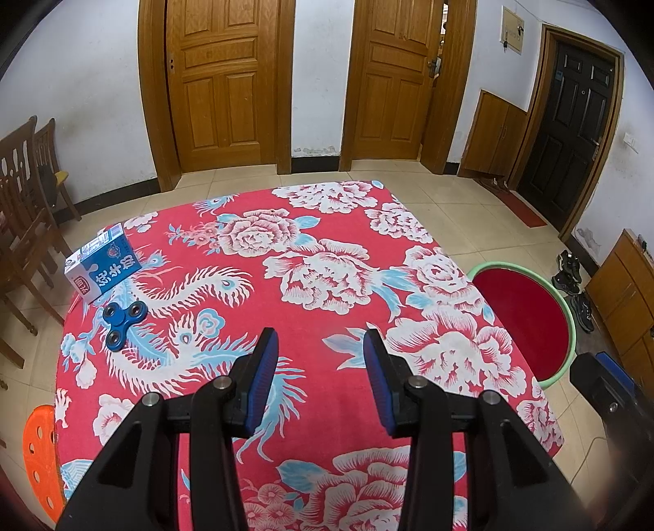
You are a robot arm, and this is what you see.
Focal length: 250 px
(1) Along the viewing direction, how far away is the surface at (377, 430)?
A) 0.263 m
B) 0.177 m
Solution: B
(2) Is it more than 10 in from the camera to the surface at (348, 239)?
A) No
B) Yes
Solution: B
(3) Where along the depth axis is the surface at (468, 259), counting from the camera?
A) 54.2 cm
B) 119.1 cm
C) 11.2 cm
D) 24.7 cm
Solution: B
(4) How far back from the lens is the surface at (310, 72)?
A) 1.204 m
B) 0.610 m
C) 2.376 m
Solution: A
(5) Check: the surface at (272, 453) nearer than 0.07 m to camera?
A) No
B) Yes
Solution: A
